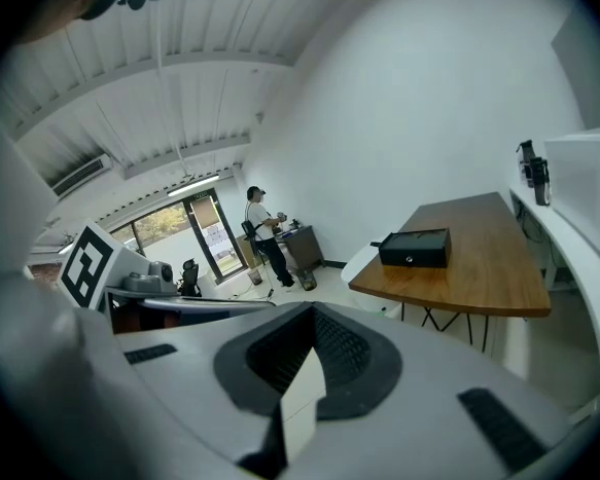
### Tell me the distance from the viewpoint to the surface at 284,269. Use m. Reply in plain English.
Roughly 2.28m.

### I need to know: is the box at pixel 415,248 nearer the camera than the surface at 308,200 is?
yes

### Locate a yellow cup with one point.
No yellow cup in view, so I can't say.

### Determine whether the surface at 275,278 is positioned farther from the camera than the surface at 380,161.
yes

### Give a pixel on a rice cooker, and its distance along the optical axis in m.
This photo doesn't show any rice cooker.

